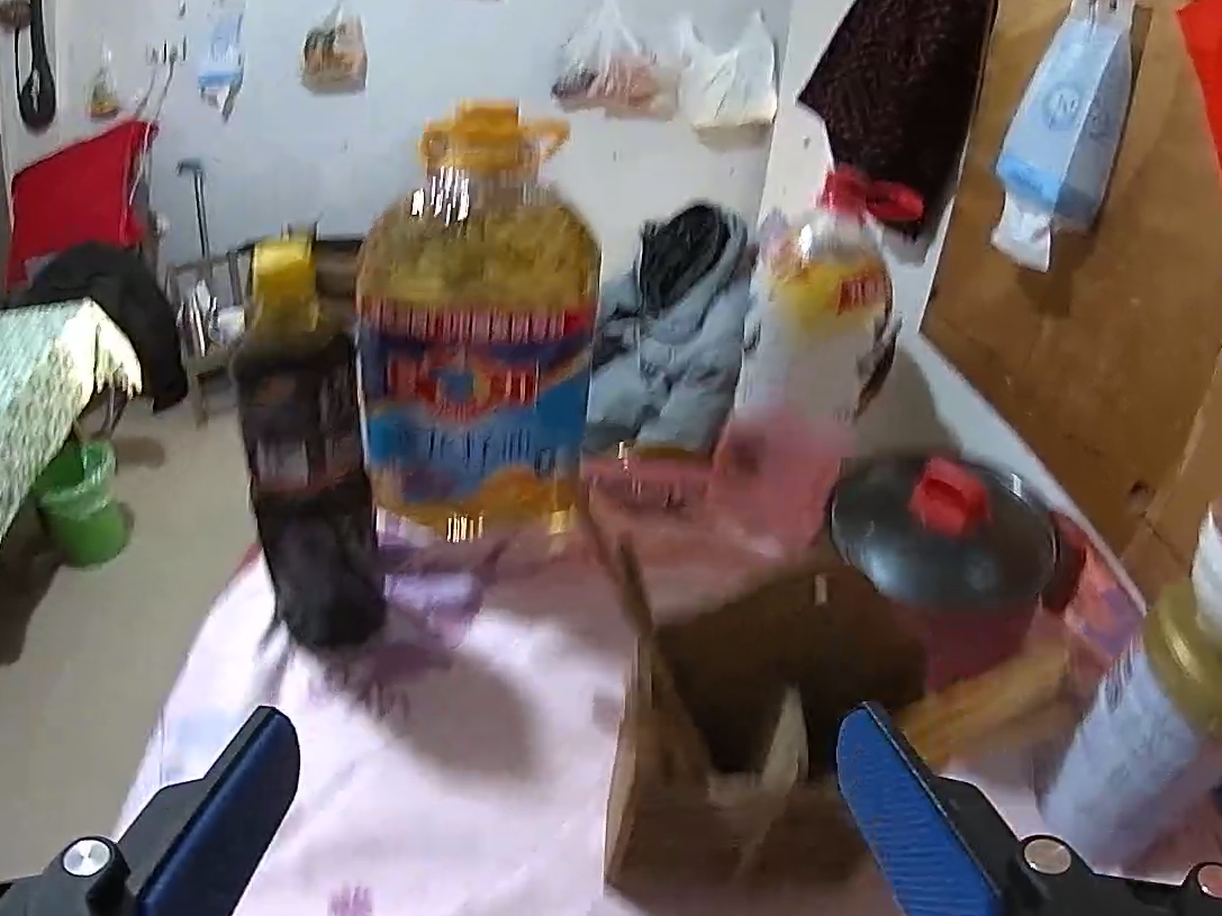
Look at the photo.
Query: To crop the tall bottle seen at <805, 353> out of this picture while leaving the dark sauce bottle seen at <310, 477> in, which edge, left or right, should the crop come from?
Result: right
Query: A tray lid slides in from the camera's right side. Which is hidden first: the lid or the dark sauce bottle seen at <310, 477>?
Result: the lid
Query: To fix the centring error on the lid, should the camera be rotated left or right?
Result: right
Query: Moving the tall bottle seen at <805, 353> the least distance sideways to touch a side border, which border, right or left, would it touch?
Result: right
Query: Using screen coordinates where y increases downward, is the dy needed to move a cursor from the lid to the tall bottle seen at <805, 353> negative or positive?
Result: negative
